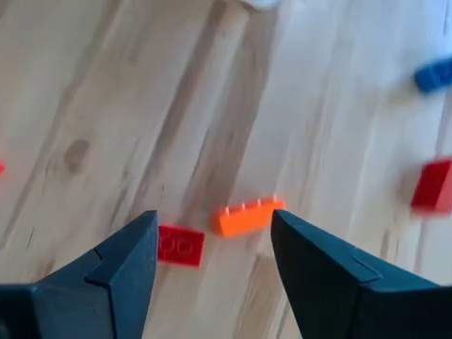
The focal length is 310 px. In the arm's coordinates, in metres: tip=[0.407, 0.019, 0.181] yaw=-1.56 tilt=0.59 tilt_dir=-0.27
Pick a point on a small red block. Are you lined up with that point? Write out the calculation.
Small red block: at (181, 246)
Going straight down, the gripper lands at: (163, 230)
Error right in the image ≈ 0.016 m
Error up in the image ≈ -0.014 m
Image right, in the arm's axes = (cos(yaw), sin(yaw)) = (cos(-1.56), sin(-1.56)) = (0.011, -1.000)
Image up, in the arm's axes = (-sin(yaw), cos(yaw)) = (1.000, 0.011)
Move = error right · image right + error up · image up = 0.016 · (0.011, -1.000) + (-0.014) · (1.000, 0.011) = (-0.014, -0.016) m
Goal = tip + move = (0.407, 0.019) + (-0.014, -0.016) = (0.393, 0.003) m
Length of the move = √((-0.014)² + (-0.016)²) = 0.021 m
Lined up (within 0.02 m)? 0.021 ≥ 0.02, so no
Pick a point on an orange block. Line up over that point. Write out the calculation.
Orange block: at (248, 216)
Going straight down, the gripper lands at: (163, 230)
Error right in the image ≈ 0.075 m
Error up in the image ≈ 0.013 m
Image right, in the arm's axes = (cos(yaw), sin(yaw)) = (cos(-1.56), sin(-1.56)) = (0.011, -1.000)
Image up, in the arm's axes = (-sin(yaw), cos(yaw)) = (1.000, 0.011)
Move = error right · image right + error up · image up = 0.075 · (0.011, -1.000) + 0.013 · (1.000, 0.011) = (0.014, -0.075) m
Goal = tip + move = (0.407, 0.019) + (0.014, -0.075) = (0.421, -0.056) m
Length of the move = √(0.014² + (-0.075)²) = 0.076 m
Already lined up (within 0.02 m)? 0.076 ≥ 0.02, so no
